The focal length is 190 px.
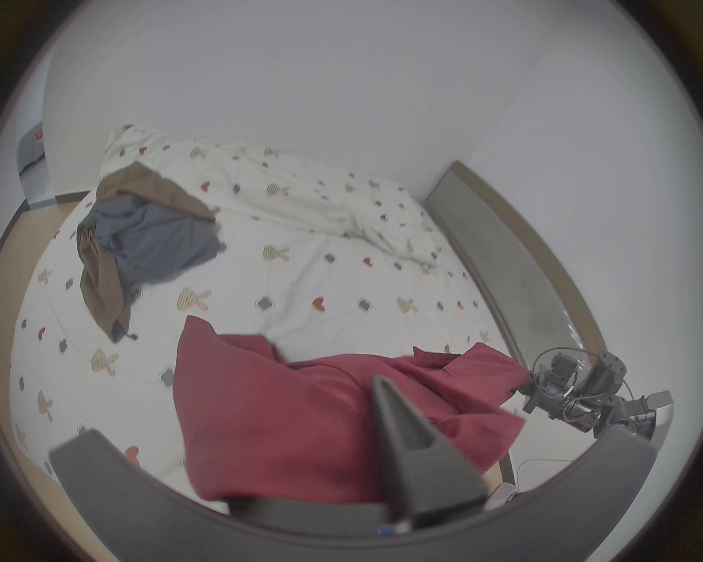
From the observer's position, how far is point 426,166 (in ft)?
3.677

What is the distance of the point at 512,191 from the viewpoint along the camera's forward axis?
2.852 feet

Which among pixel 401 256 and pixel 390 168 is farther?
pixel 390 168

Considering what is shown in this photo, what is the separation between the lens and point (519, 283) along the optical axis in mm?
755

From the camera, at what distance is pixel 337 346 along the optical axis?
45.3cm

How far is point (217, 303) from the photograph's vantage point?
0.390m

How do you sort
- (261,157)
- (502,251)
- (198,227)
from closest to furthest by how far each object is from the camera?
(198,227), (261,157), (502,251)

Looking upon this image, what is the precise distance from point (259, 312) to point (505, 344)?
3.476ft

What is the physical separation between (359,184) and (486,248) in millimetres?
796

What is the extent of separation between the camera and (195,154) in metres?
0.554

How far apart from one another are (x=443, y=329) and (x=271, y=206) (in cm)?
75.6

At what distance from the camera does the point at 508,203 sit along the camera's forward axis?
2.820 ft

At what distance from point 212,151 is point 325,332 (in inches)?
34.26

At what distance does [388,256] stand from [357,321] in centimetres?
34.6

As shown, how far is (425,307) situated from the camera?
0.667 metres

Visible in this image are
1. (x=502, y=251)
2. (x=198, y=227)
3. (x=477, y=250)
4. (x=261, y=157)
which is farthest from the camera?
(x=477, y=250)

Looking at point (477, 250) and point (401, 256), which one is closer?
point (401, 256)

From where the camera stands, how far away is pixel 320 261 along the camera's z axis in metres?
0.601

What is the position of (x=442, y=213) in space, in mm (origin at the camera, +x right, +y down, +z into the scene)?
(641, -483, 1220)

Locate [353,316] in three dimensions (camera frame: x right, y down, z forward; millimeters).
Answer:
(4, 98, 525)

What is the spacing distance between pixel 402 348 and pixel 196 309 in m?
0.544

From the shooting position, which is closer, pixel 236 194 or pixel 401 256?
pixel 236 194

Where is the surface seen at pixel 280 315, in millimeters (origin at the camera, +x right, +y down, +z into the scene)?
(-172, 83, 441)
